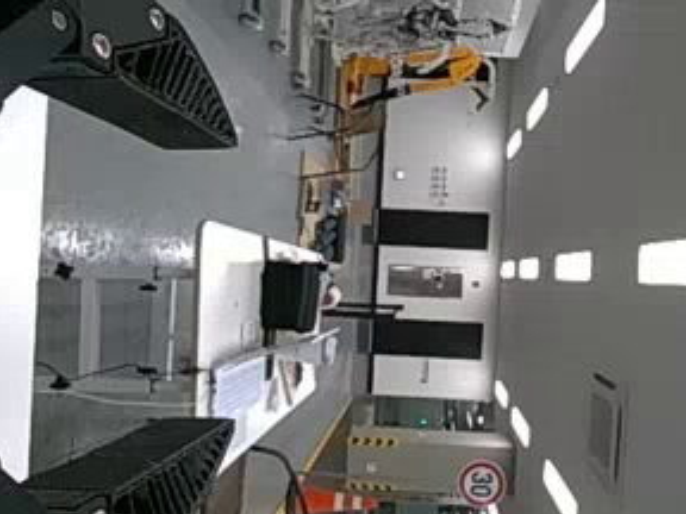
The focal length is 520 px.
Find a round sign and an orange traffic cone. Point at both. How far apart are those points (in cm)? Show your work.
Round sign: pixel (479, 481), depth ≈ 508.1 cm
Orange traffic cone: pixel (325, 500), depth ≈ 465.5 cm
Gap across the image ≈ 145.0 cm
Depth gap = 508.1 - 465.5 = 42.6 cm
Distance = √(gap across the image² + depth gap²) = √(145.0² + 42.6²) = 151.1 cm
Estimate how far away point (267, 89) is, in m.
3.710
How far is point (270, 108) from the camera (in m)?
3.781
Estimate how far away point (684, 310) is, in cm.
303.6
